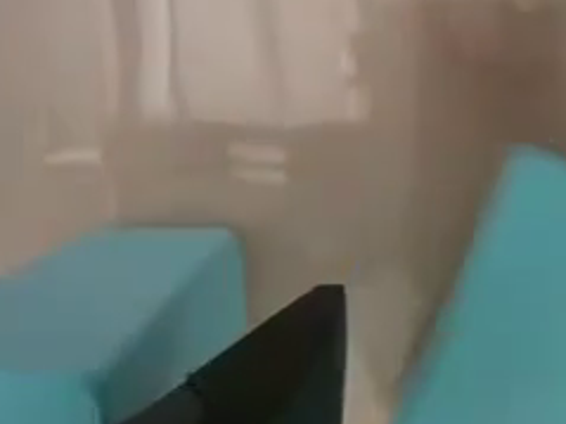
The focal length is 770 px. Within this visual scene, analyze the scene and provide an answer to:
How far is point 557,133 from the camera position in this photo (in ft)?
0.45

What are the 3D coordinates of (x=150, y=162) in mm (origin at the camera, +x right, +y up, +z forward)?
(-24, 9, 150)

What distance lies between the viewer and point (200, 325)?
120mm

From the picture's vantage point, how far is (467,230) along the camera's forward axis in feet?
0.47

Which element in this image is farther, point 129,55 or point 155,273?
point 129,55

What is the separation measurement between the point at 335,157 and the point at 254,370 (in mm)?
71

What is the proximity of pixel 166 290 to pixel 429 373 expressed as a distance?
0.166 feet

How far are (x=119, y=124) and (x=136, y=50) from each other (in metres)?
0.01

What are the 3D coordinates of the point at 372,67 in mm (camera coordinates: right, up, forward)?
(17, 27, 140)

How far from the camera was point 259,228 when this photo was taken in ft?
0.49

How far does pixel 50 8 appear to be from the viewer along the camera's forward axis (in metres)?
0.15

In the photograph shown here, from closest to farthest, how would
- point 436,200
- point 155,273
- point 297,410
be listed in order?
point 297,410
point 155,273
point 436,200

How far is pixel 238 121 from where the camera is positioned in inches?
5.74

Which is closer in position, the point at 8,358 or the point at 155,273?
the point at 8,358

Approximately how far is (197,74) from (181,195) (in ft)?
0.08

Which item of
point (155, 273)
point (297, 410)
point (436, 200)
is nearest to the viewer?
point (297, 410)

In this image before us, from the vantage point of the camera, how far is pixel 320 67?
0.14 m

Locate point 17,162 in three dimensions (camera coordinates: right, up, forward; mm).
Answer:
(-49, 9, 154)

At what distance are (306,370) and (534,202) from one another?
6.1 cm

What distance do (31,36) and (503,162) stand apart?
9.0 cm

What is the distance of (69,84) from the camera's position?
0.489ft

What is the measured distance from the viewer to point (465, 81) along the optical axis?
5.44 inches
